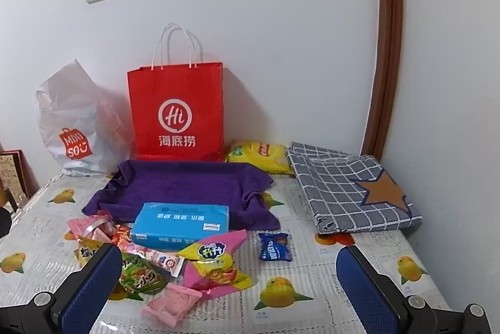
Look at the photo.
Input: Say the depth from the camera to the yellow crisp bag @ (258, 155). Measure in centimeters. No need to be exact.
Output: 66
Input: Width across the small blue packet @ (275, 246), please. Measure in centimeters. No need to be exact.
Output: 5
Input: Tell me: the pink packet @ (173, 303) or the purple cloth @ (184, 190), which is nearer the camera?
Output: pink packet
